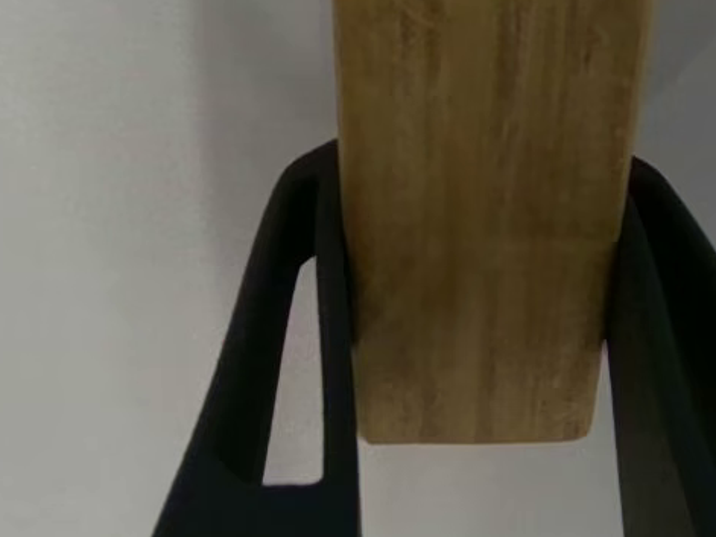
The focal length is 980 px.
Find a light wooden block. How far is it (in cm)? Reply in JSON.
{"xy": [482, 160], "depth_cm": 9.5}
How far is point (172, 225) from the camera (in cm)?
13.9
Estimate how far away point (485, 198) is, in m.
0.097
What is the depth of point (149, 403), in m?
0.157
